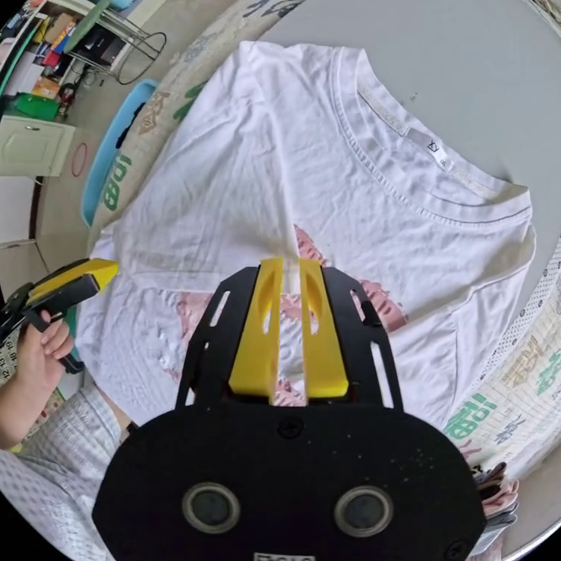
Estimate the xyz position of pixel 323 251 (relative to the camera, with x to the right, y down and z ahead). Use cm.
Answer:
(5.1, -3.4, 24.2)

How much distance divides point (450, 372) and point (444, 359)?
0.037 meters

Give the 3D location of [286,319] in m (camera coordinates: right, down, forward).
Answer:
(0.008, 0.051, 0.274)

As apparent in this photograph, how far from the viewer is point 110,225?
1.075 feet

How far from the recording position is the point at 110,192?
0.341 meters

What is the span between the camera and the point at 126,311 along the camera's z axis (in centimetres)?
35.4

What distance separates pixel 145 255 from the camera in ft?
1.002

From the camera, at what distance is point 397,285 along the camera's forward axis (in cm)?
23.3

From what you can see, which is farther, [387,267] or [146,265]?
[146,265]

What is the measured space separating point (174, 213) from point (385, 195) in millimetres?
284

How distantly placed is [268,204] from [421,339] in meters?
0.269

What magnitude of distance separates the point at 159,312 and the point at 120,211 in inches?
8.73

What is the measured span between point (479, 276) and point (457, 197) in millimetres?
111

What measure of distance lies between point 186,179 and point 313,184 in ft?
0.589

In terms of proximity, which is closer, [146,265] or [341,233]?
[341,233]

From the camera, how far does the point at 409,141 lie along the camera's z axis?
0.610 ft

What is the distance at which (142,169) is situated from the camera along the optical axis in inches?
12.15

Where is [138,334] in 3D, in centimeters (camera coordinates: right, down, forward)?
(-28.2, 11.0, 35.8)

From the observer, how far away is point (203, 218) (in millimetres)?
268

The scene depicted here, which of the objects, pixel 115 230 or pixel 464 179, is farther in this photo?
pixel 115 230

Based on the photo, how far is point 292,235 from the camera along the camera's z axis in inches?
9.71
